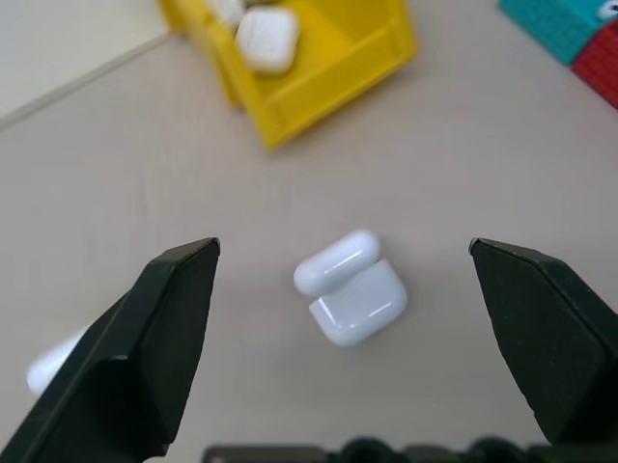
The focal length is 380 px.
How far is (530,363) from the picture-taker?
7.6 cm

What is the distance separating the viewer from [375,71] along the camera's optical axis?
224 millimetres

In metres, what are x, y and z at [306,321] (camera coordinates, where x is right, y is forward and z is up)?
(-0.001, 0.201, -0.047)

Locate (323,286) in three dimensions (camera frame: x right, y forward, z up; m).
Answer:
(0.007, 0.187, -0.026)

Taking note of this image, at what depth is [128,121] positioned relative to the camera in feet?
0.834

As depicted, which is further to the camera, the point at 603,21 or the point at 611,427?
the point at 603,21

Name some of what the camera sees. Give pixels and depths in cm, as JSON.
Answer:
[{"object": "case", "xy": [352, 285], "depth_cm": 19.2}]

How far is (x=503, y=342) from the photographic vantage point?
87 mm

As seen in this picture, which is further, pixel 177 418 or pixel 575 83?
pixel 575 83

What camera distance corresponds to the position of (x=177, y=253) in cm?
8.5

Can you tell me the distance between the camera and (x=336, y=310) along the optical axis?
18.8 cm

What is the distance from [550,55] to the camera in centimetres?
25.8

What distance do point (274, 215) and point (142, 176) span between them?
0.091 metres

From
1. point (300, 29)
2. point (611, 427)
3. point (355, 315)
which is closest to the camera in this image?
point (611, 427)

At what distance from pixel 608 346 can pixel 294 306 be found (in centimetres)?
15.6

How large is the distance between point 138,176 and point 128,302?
197mm

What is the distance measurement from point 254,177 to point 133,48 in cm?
14.4

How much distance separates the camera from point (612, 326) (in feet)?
0.201
